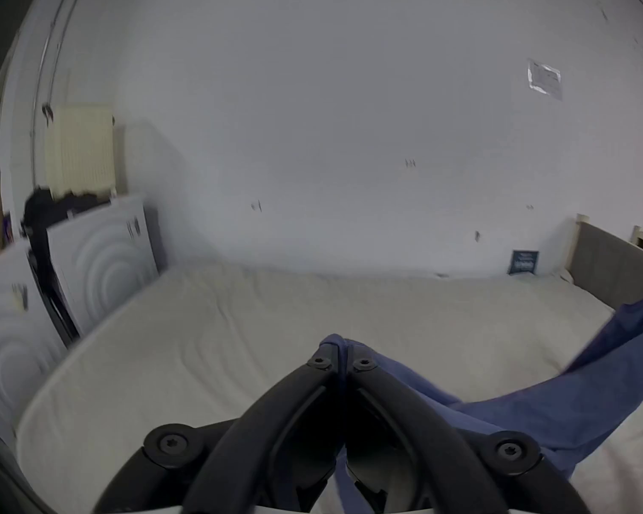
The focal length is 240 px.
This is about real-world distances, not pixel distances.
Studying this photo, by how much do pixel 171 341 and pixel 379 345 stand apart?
580mm

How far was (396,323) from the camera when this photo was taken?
0.69 metres

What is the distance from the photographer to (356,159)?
2.878ft

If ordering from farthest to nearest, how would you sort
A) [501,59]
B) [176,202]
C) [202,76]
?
[176,202], [202,76], [501,59]

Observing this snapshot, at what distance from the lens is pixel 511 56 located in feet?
1.83

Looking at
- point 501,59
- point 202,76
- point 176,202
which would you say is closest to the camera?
point 501,59

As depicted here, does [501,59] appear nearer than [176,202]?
Yes

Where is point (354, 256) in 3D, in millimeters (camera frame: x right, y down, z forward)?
(140, -3, 1031)

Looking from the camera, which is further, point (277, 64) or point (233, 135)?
point (233, 135)

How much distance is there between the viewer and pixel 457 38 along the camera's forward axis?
1.940 feet

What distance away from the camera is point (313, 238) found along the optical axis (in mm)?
1030

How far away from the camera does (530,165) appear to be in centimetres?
73.9

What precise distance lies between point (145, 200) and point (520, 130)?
1895 millimetres

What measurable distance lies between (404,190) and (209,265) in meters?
0.90

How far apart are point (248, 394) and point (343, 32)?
1.22m

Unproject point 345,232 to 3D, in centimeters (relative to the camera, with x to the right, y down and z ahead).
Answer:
(10.0, -10.0, 99.7)

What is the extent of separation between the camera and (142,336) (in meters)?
0.58

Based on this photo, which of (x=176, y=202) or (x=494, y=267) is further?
(x=176, y=202)

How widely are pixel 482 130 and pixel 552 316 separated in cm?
77.8

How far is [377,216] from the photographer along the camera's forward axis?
951 mm

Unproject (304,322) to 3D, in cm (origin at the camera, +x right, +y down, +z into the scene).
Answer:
(-5.2, 19.5, 70.6)

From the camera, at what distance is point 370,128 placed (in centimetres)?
82.2

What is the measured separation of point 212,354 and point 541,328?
3.241 ft
